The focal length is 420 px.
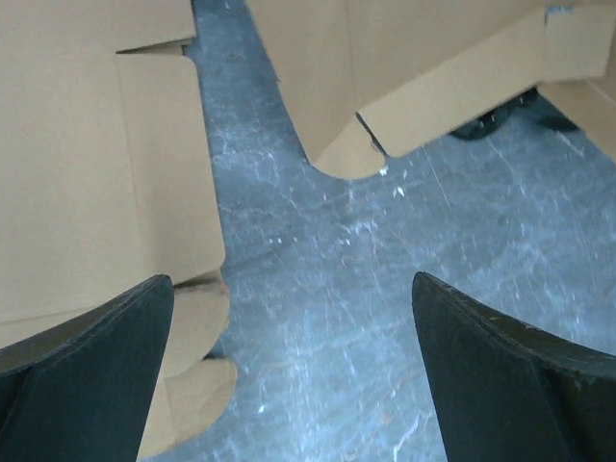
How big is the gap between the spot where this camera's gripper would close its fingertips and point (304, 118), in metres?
0.169

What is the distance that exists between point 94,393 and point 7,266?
0.232 meters

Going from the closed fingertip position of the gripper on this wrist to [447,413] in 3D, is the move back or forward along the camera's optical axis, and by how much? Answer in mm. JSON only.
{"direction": "back", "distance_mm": 32}

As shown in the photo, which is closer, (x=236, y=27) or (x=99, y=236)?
(x=99, y=236)

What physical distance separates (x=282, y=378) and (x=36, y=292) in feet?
0.612

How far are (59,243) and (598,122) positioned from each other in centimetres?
44.3

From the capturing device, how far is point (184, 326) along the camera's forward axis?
0.287m

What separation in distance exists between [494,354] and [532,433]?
0.057ft

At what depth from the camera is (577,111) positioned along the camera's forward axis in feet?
1.207

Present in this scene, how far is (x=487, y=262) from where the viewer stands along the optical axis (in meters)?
0.405

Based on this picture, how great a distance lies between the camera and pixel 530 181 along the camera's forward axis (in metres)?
0.437

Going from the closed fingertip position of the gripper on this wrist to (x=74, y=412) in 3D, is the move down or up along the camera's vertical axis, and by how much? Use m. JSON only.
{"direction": "down", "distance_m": 0.018}

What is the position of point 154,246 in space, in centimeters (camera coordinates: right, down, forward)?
(-11.0, 1.1, 29.4)

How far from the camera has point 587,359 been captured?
0.077 metres

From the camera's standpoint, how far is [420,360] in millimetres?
367

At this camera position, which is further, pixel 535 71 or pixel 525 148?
pixel 525 148

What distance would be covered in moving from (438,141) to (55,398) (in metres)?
0.392

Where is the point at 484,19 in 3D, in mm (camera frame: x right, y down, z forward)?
(136, -163, 322)

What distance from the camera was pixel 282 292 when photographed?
33.7cm

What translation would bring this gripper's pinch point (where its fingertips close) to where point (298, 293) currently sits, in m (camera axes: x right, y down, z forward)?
(-0.002, 0.032, 0.192)

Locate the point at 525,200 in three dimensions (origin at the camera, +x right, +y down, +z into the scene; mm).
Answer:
(222, -31, 431)

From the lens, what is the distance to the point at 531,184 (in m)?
0.437

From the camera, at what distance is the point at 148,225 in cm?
29.4

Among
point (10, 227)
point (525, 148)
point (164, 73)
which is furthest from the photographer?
point (525, 148)

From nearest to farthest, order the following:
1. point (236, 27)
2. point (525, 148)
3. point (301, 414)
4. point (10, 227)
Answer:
point (10, 227) < point (301, 414) < point (236, 27) < point (525, 148)

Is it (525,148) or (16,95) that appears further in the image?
(525,148)

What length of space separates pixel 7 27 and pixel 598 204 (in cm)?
57.2
